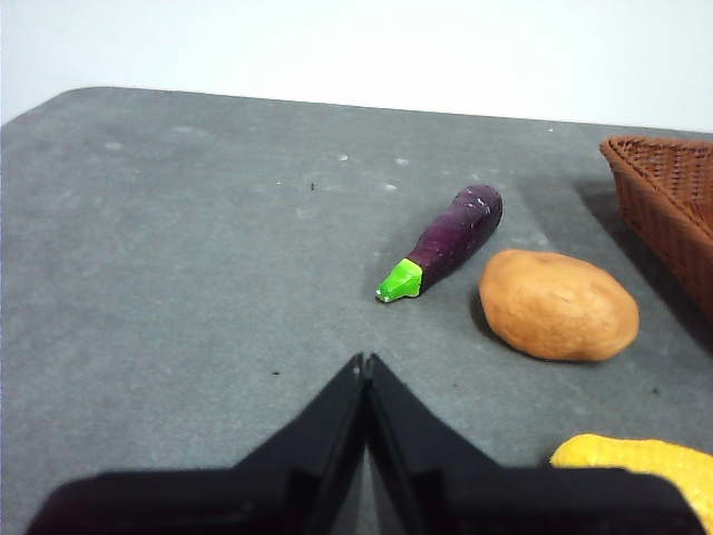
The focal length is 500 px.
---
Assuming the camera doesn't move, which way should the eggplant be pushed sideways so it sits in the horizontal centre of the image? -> left
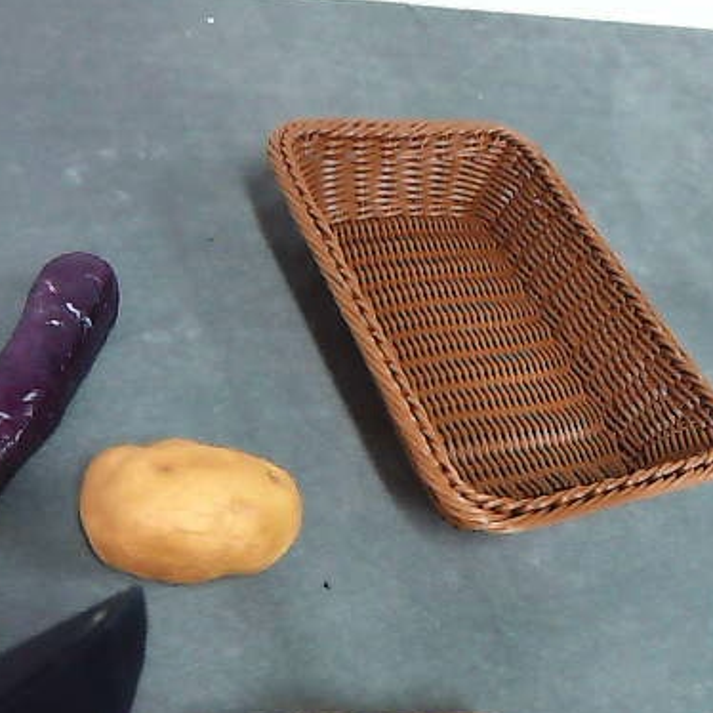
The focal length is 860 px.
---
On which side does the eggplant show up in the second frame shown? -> left
